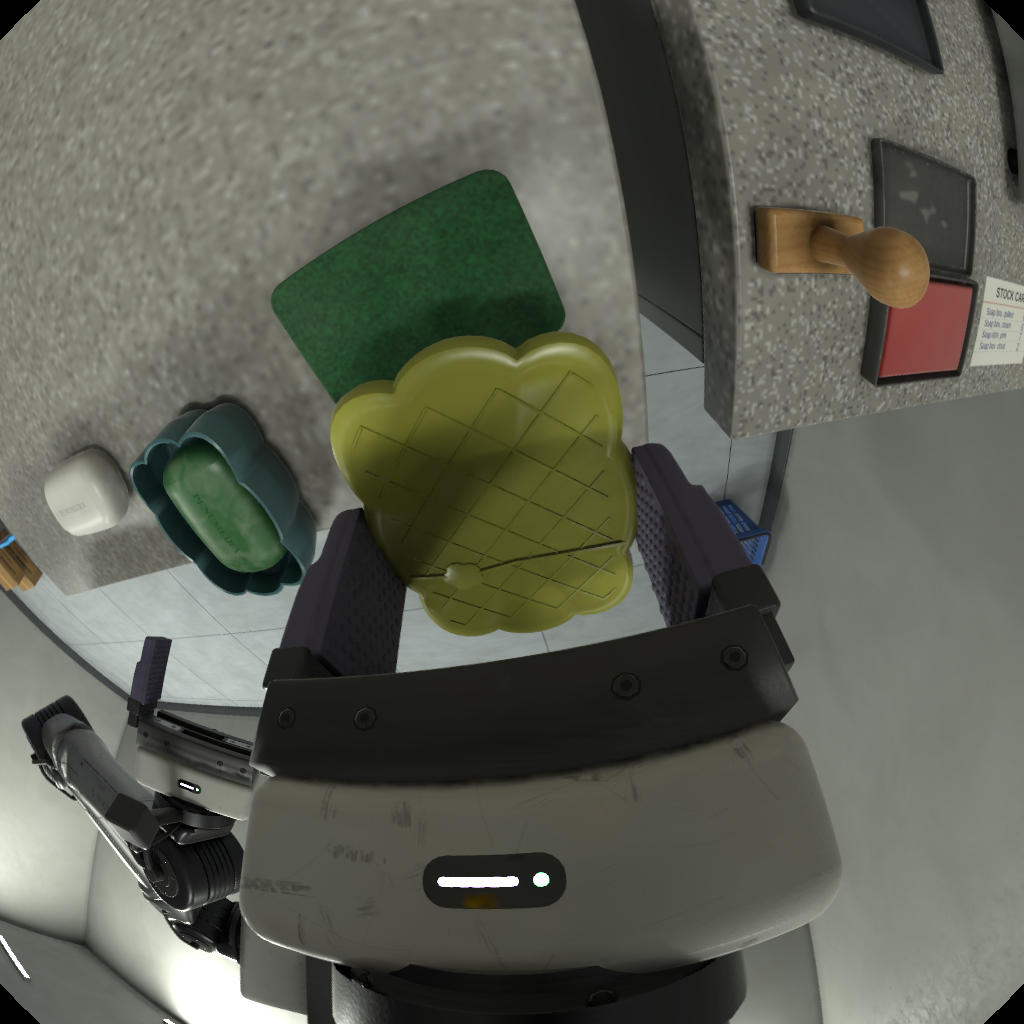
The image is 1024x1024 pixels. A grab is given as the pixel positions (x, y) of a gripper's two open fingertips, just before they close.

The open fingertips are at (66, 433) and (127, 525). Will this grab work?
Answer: Yes

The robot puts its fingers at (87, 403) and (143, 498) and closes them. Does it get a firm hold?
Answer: No

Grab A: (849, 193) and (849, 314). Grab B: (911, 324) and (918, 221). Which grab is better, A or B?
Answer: A

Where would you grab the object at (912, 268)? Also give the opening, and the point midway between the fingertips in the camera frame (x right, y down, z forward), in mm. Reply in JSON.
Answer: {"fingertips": [[861, 315], [867, 193]], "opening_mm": 52, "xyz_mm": [139, -100, 100]}

